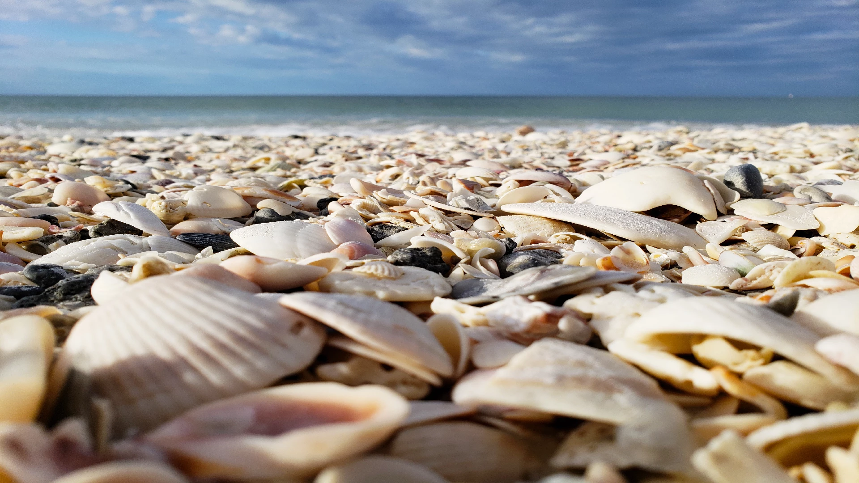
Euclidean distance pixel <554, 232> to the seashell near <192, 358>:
12.7 cm
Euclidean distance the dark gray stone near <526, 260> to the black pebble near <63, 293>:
10.2 cm
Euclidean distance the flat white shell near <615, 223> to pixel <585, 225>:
0.8 cm
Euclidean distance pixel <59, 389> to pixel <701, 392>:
9.1 cm
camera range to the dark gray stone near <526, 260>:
16.0 cm
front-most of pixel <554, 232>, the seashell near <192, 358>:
the seashell near <192, 358>
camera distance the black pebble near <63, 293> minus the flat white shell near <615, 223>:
-5.7 cm
